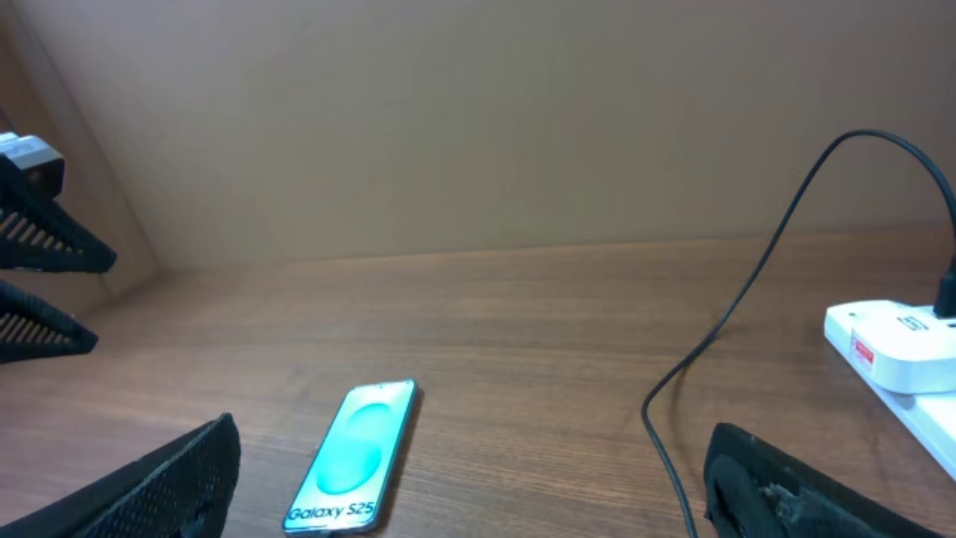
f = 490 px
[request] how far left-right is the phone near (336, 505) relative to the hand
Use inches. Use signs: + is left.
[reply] 3.6
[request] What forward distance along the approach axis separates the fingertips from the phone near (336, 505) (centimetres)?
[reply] 15.5
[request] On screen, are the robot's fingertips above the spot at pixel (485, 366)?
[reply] no
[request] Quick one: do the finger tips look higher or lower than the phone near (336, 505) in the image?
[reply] higher
